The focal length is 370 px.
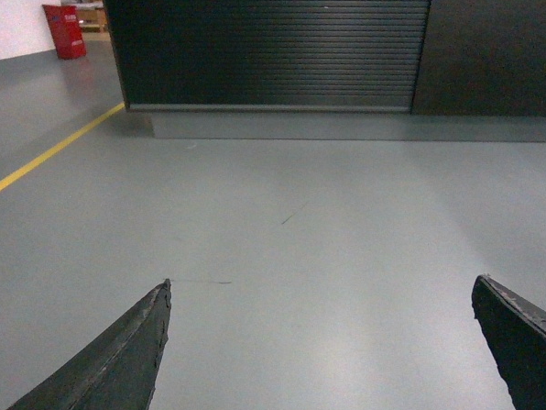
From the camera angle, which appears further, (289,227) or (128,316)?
(289,227)

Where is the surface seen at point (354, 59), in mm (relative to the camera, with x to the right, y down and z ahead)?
(343, -610, 1530)

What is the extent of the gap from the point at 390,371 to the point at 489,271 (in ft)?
1.43

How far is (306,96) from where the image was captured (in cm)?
161.3

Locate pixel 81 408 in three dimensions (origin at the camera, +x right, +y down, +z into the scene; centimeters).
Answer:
(-3.3, 3.5, 6.3)

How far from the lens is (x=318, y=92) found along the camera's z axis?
1.60m

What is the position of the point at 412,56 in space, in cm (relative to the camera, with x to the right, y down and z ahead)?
(57.9, -61.6, 150.9)

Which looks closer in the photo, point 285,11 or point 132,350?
point 132,350

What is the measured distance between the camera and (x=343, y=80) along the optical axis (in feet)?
5.16

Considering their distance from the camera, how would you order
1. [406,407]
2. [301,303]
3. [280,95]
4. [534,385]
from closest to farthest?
1. [534,385]
2. [406,407]
3. [301,303]
4. [280,95]

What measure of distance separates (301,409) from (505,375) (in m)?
0.67

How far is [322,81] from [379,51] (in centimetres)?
26.1

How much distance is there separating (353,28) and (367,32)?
6.2 cm

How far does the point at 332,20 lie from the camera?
1.46 m

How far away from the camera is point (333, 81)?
157.4cm

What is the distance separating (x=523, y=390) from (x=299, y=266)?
0.95 meters

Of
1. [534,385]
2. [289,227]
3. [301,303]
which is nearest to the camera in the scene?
[534,385]

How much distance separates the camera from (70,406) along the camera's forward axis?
0.205 ft

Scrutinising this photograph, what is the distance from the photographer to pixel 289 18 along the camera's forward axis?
57.85 inches

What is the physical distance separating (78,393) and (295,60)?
63.73 inches

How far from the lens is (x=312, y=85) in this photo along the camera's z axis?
1.59 meters

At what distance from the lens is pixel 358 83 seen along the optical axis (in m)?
1.57
